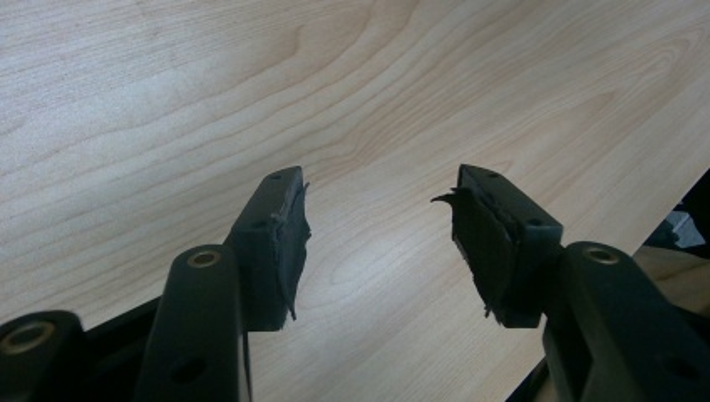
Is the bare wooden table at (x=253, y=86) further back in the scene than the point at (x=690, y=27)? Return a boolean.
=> false
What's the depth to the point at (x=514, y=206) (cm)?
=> I'd estimate 8.5 centimetres.
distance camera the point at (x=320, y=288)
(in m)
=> Close to 0.190 metres.
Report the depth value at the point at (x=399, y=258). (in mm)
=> I'd estimate 210 millimetres.
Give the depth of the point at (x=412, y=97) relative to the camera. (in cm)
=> Roughly 22.7 centimetres from the viewpoint.
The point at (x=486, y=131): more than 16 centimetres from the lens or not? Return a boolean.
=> true
